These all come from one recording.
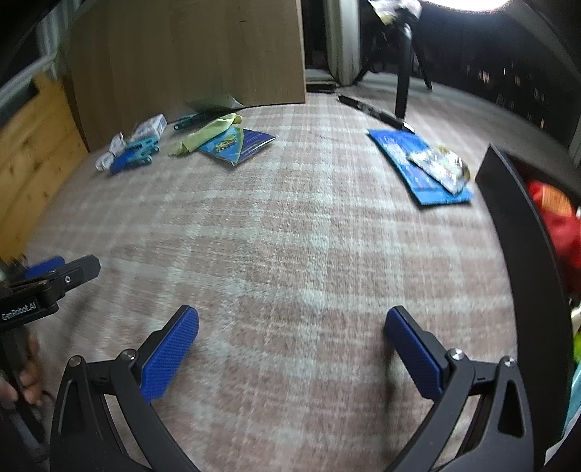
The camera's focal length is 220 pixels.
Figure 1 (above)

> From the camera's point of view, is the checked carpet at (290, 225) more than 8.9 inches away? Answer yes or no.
No.
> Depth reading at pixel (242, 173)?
About 8.0 inches.
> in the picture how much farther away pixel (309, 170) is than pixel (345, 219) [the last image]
About 1.5 inches.
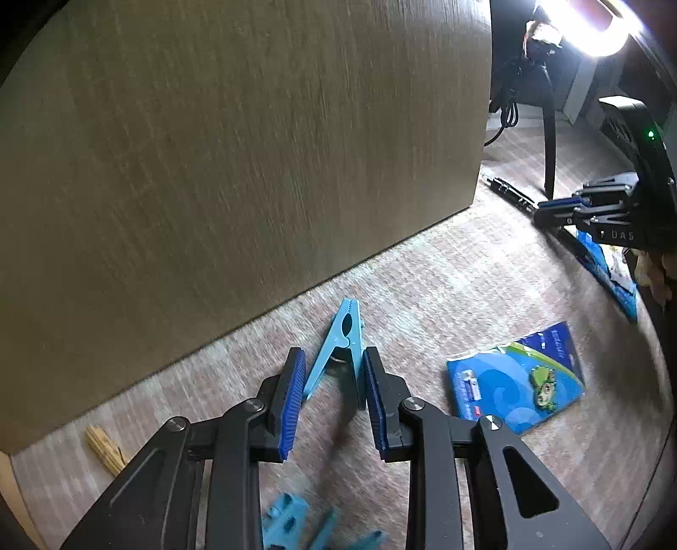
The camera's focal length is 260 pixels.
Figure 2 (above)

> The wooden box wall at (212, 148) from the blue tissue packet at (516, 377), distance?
About 6.9 inches.
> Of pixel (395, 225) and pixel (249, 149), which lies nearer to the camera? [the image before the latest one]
Pixel (395, 225).
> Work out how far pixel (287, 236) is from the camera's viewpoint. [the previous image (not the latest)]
About 6.1 inches.
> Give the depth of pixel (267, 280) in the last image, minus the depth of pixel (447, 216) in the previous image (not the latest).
-0.8 inches.
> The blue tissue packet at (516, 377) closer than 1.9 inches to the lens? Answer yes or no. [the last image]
No.
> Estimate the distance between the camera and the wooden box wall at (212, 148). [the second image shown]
About 2.8 inches.
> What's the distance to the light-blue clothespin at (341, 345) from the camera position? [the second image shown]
About 4.8 inches.
